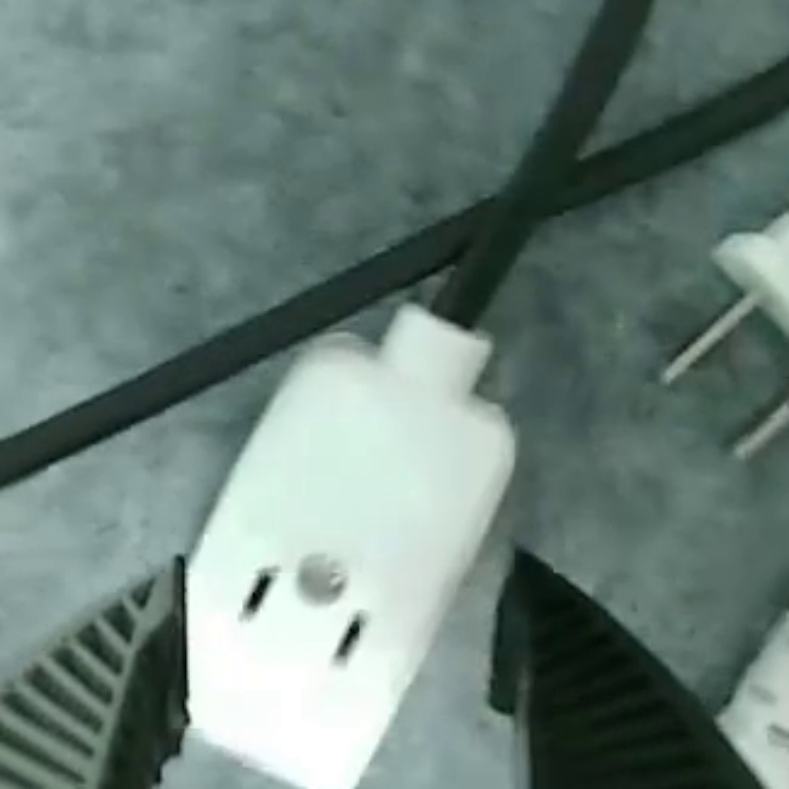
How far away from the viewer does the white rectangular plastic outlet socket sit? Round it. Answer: 6 inches.
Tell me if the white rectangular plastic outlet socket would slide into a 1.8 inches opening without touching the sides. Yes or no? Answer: Yes.
